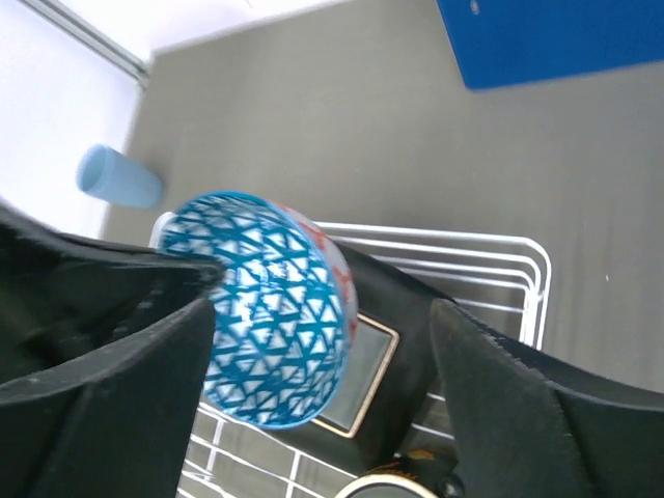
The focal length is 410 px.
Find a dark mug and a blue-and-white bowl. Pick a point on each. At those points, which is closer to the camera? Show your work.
Dark mug: pixel (420, 474), depth ≈ 26.8 cm
Blue-and-white bowl: pixel (280, 352), depth ≈ 23.3 cm
Compare the depths: 23.3 < 26.8
Closer to the camera: blue-and-white bowl
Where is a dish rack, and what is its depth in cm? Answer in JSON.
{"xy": [496, 275], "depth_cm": 38.5}
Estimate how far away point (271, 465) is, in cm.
45.0
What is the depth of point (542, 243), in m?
0.372
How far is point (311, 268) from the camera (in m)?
0.226
